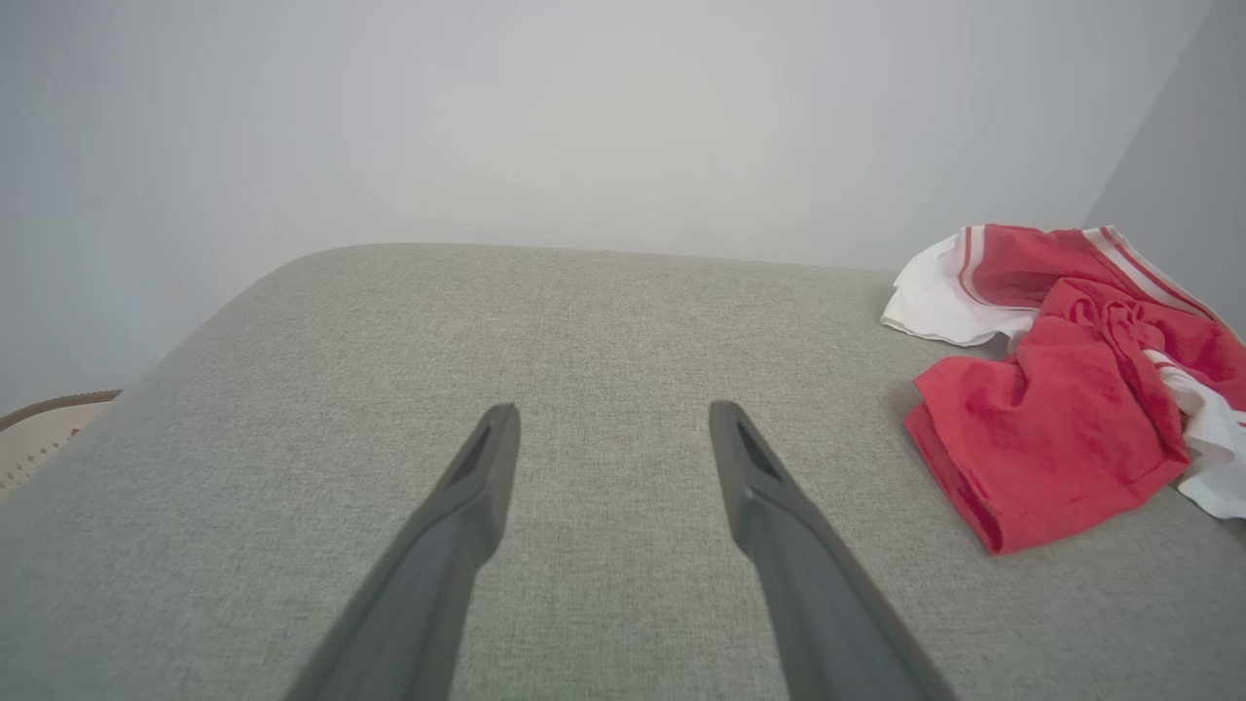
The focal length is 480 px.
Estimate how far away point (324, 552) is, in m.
0.195
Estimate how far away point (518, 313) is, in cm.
33.9
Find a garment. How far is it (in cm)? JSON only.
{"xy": [1057, 429], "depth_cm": 23.9}
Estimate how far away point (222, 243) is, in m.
0.630
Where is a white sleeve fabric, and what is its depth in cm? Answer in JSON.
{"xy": [932, 310], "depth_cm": 35.3}
